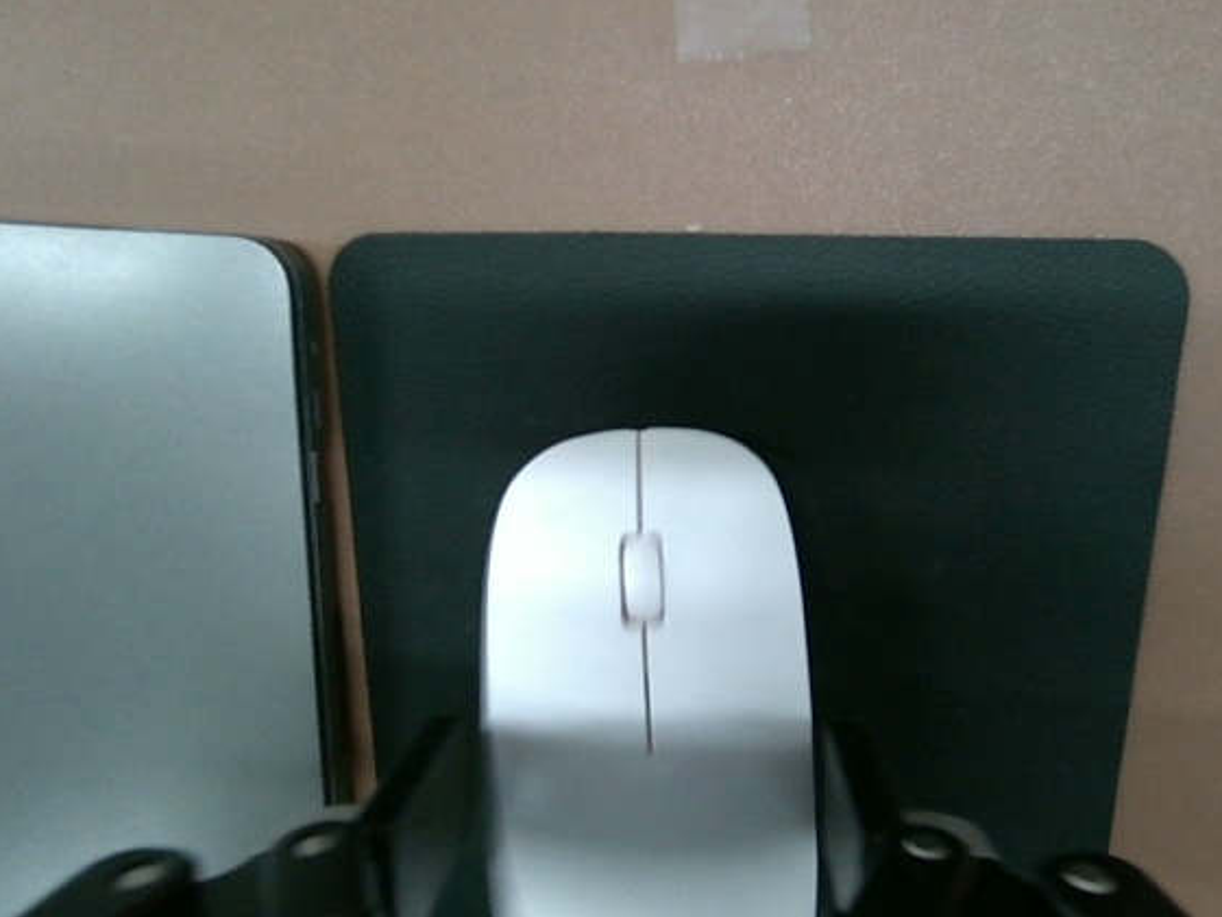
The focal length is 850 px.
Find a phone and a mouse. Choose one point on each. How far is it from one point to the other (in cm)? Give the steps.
Phone: at (170, 713), depth ≈ 18.6 cm
Mouse: at (643, 624), depth ≈ 14.1 cm
Gap across the image ≈ 11.2 cm
Depth gap = 18.6 − 14.1 = 4.5 cm
Straight-line distance = √(gap across the image² + depth gap²) = √(11.2² + 4.5²) = 12.1 cm
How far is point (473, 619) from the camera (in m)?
0.18
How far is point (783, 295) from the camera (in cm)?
16.0
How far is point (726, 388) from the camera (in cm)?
16.6
